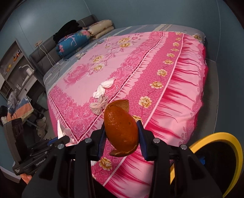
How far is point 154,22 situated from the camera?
111.4 cm

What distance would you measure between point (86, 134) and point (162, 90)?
1.118 feet

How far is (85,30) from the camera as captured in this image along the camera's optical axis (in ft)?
4.082

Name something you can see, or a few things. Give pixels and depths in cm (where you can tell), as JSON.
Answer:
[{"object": "white tissues", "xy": [104, 87], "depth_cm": 45.0}, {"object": "beige wad", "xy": [98, 105], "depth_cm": 36.2}, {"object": "orange peel", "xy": [122, 125], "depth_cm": 9.4}, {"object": "yellow-rimmed bin", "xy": [217, 153]}]

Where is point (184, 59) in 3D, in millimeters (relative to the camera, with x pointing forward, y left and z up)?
(390, -331, 211)

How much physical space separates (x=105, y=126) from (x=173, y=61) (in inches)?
18.76

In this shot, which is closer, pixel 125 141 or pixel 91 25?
pixel 125 141

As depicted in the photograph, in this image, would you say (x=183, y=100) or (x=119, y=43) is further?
(x=119, y=43)

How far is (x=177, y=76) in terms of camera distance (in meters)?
0.353

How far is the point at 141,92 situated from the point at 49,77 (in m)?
1.446

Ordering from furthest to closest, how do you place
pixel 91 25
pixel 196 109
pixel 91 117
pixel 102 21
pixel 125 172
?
pixel 91 25, pixel 102 21, pixel 91 117, pixel 196 109, pixel 125 172

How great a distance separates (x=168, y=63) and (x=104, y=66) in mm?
409

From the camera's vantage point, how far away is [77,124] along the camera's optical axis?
373 millimetres

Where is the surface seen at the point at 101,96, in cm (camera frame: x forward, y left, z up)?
(37.1, 8.5, 1.0)

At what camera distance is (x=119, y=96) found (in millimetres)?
399

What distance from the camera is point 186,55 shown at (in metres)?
0.398

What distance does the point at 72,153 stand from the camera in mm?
61

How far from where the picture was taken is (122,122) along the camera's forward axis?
0.313 feet
